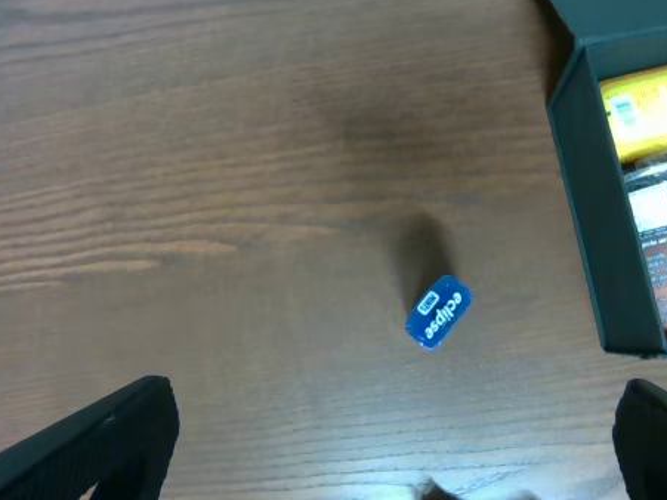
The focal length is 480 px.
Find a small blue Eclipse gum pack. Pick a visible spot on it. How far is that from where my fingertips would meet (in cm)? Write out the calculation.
Where the fingertips would meet: pixel (386, 403), depth: about 9.5 cm
Small blue Eclipse gum pack: pixel (444, 302), depth: about 25.7 cm
Forward = object depth - fingertip depth = 25.7 - 9.5 = 16.2 cm
Right of the fingertips: about 2.9 cm
Down from the fingertips: about 0.3 cm
Total distance = sqrt(forward^2 + right^2 + down^2) = sqrt(16.2^2 + 2.9^2 + 0.3^2) = 16.5 cm
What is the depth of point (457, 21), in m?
0.378
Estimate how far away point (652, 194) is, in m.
0.275
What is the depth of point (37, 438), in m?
0.068
